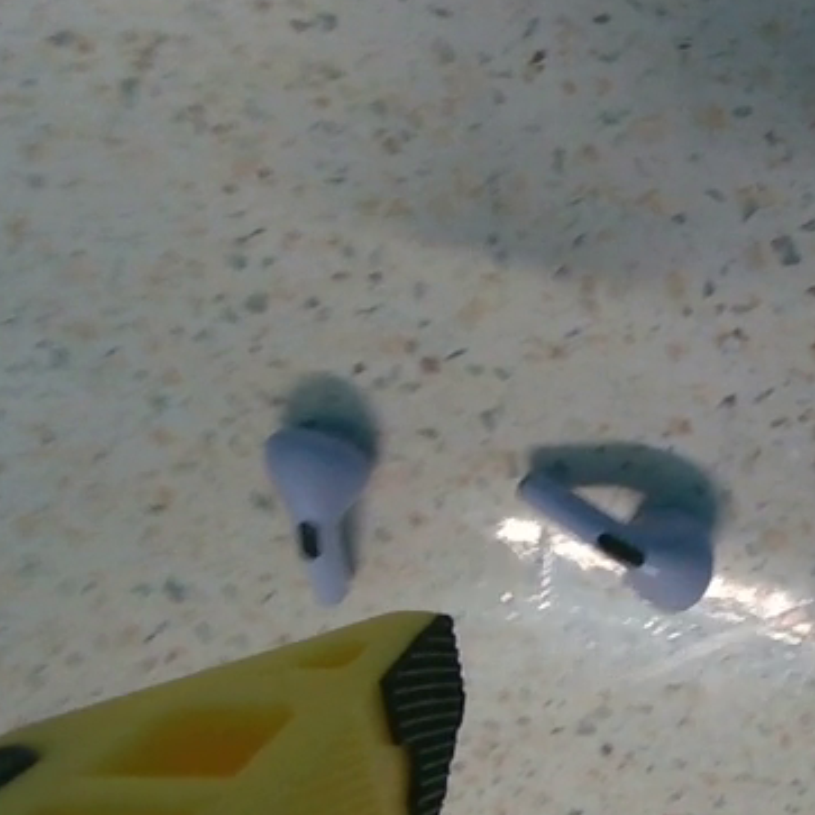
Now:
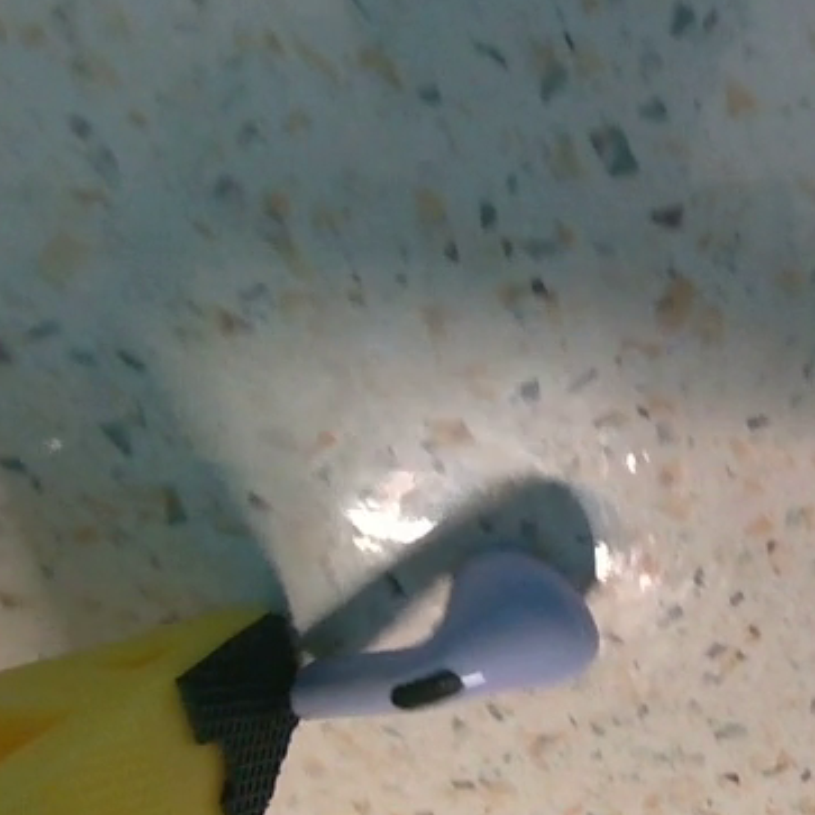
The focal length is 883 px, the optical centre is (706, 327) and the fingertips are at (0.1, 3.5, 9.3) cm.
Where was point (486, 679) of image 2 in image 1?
[654, 575]
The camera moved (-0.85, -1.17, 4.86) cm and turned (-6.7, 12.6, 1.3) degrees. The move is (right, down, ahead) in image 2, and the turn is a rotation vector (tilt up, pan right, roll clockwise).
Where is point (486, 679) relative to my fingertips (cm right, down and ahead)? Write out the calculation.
In image 1: (654, 575)
Lens distortion: small
With the camera's turn undone = (654, 575) rotated by (6.7, -12.6, -1.3) degrees = (462, 477)
Parallax in y = 477 - 679 = -202 px
Pixels from centre = 477 - 327 = 150 px
Depth = (focal length × move down - pixels from centre × move ahead) / parallax = (883 × (-1.17) - 150 × 4.86) / (-202) = (-1033.11 - 729) / (-202) = -1762.11 / (-202) = 8.7 cm
Right of the camera = (x - centre x) × depth / focal length = (486 - 706) × 8.7 / 883 = -2.2 cm
Down from the camera = (y - centre y) × depth / focal length = (679 - 327) × 8.7 / 883 = 3.5 cm
Offset = (right, down, depth) - fingertips = (-2.2, 3.5, 8.7) - (0.1, 3.5, 9.3) = (-2.3, 0.0, -0.6) cm
Would closing now pinch that exact spot? maybe
